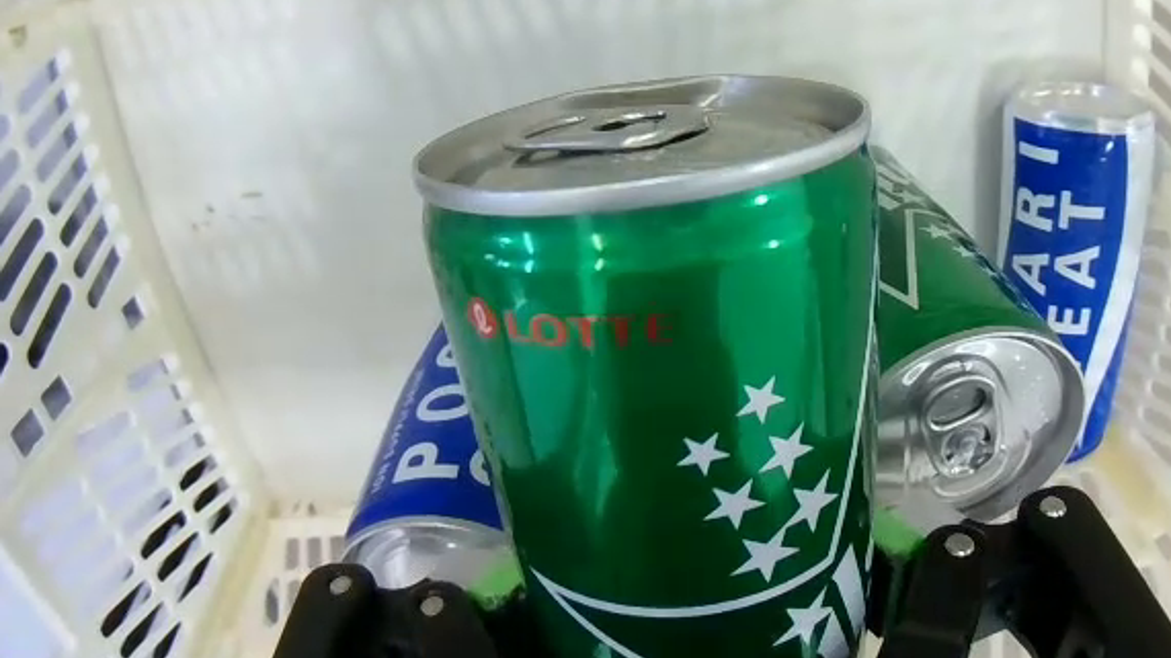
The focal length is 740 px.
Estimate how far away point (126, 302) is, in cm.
22.5
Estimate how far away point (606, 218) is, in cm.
7.5
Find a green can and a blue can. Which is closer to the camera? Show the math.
Green can: pixel (653, 251), depth ≈ 7.6 cm
Blue can: pixel (425, 519), depth ≈ 14.0 cm
Compare the depths: 7.6 < 14.0
Closer to the camera: green can
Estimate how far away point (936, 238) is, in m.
0.146
